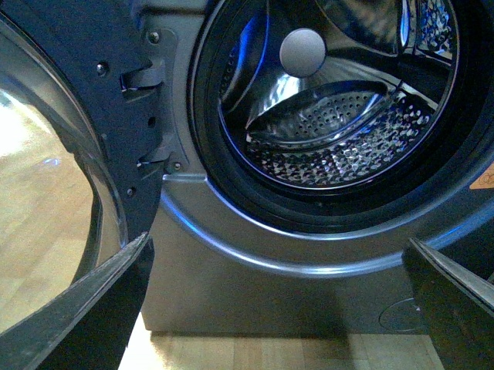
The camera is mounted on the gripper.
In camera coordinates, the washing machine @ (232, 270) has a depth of 19.0 inches.
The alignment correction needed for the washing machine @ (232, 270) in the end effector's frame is 1.2 inches left and 11.2 inches down.
